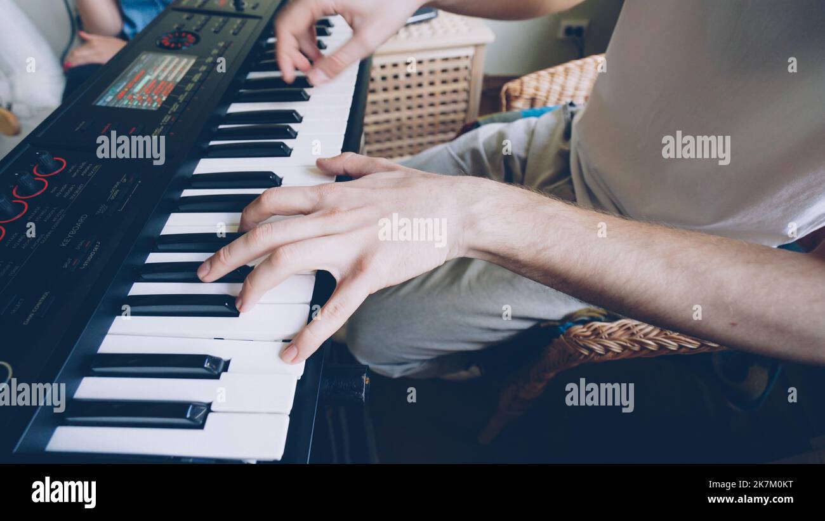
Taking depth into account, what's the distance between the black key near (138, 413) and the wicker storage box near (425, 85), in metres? 0.744m
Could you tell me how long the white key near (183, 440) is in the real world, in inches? 5.3in
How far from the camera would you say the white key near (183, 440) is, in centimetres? 30.0cm
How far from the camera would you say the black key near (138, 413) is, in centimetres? 30.5cm
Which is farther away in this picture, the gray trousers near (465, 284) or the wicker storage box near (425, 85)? The wicker storage box
